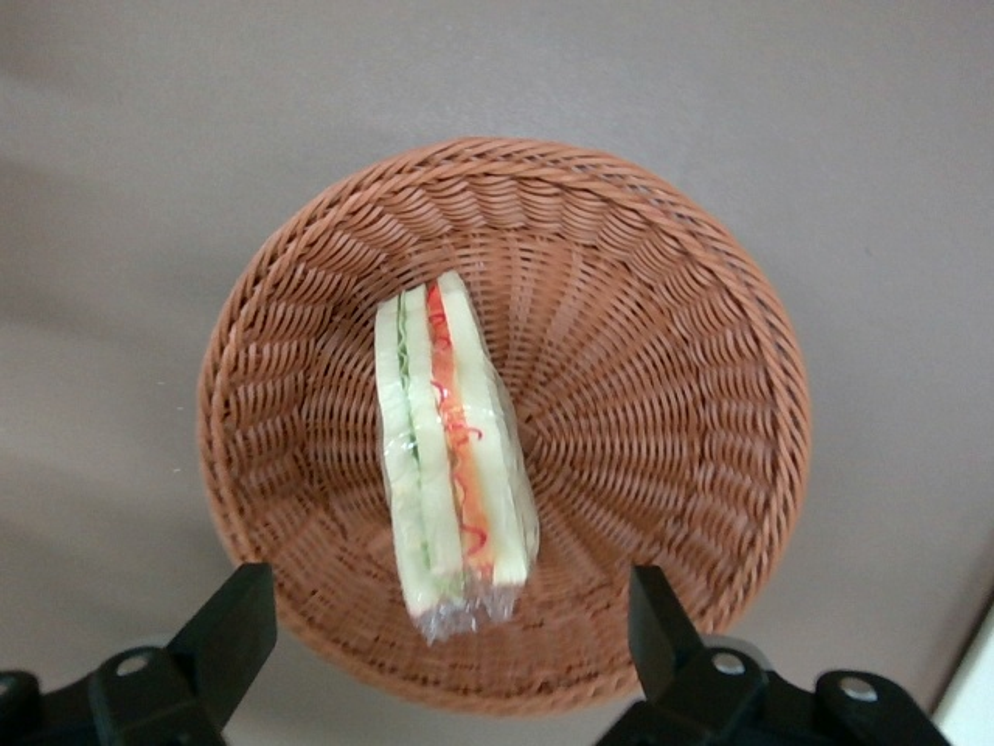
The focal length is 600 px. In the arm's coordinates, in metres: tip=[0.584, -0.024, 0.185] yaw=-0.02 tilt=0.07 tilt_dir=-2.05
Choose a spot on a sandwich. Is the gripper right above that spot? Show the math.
Sandwich: at (449, 459)
Where the gripper would land: (475, 470)
Gap right in the image ≈ -0.011 m
Gap up in the image ≈ 0.003 m
Image right, in the arm's axes = (cos(yaw), sin(yaw)) = (cos(-0.02), sin(-0.02)) = (1.000, -0.020)
Image up, in the arm's axes = (-sin(yaw), cos(yaw)) = (0.020, 1.000)
Move = gap right × image right + gap up × image up = -0.011 × (1.000, -0.020) + 0.003 × (0.020, 1.000) = (-0.011, 0.003) m
Target = tip + move = (0.584, -0.024) + (-0.011, 0.003) = (0.573, -0.021) m
Distance to move = √((-0.011)² + 0.003²) = 0.011 m
Lined up (within 0.02 m)? 0.011 < 0.02, so yes
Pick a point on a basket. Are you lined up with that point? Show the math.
Basket: at (651, 390)
Where the gripper would land: (475, 470)
Gap right in the image ≈ 0.087 m
Gap up in the image ≈ 0.011 m
Image right, in the arm's axes = (cos(yaw), sin(yaw)) = (cos(-0.02), sin(-0.02)) = (1.000, -0.020)
Image up, in the arm's axes = (-sin(yaw), cos(yaw)) = (0.020, 1.000)
Move = gap right × image right + gap up × image up = 0.087 × (1.000, -0.020) + 0.011 × (0.020, 1.000) = (0.087, 0.009) m
Target = tip + move = (0.584, -0.024) + (0.087, 0.009) = (0.671, -0.015) m
Distance to move = √(0.087² + 0.009²) = 0.087 m
Lined up (within 0.02 m)? 0.087 ≥ 0.02, so no
